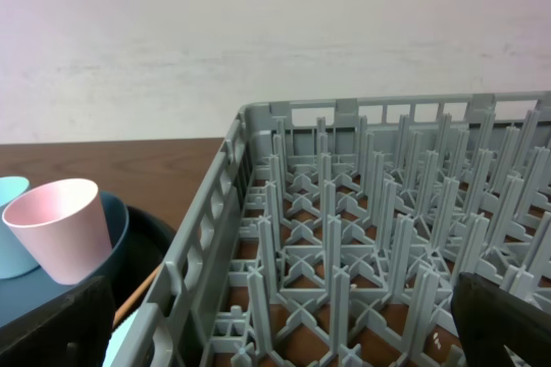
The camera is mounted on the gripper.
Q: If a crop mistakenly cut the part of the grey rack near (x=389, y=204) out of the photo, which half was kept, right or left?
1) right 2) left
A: 2
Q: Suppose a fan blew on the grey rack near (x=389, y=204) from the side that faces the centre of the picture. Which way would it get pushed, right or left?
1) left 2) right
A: 2
